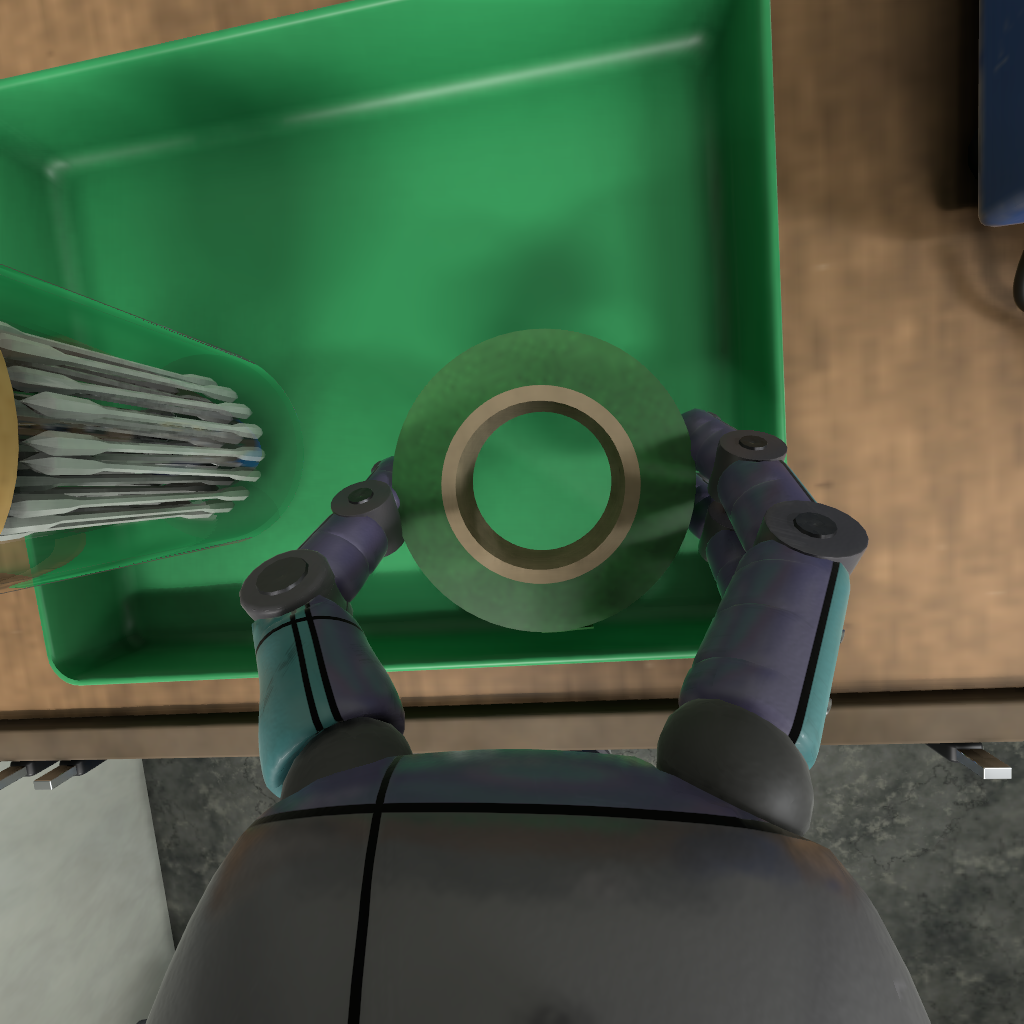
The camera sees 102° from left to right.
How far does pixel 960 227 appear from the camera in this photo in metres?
0.13

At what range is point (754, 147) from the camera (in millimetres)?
109

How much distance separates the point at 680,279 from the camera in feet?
0.44

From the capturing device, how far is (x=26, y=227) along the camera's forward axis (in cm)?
14.1

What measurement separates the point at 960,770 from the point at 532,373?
7.250ft

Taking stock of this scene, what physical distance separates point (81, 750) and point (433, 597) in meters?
0.16

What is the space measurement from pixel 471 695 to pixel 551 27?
0.715ft

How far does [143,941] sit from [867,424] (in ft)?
9.30

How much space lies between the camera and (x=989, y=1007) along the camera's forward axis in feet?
4.78

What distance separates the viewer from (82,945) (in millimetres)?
1452

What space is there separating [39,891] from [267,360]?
2.31 m

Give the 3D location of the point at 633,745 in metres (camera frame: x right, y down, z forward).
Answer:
(0.043, 0.083, 0.146)

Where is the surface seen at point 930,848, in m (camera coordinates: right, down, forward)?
(1.464, 1.177, 1.426)

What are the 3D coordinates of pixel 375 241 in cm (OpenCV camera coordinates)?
(-4.8, -9.4, 14.2)

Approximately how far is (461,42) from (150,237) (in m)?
0.13

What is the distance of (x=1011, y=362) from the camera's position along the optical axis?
130 mm

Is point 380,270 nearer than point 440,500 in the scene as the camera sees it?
No

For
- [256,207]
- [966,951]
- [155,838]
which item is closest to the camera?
[256,207]

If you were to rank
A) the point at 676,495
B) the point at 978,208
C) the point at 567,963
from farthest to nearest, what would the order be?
1. the point at 978,208
2. the point at 676,495
3. the point at 567,963

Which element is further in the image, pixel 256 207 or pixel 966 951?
pixel 966 951

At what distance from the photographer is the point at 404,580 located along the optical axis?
6.00 inches

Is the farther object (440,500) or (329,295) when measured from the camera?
(329,295)

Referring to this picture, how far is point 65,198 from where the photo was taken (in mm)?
151
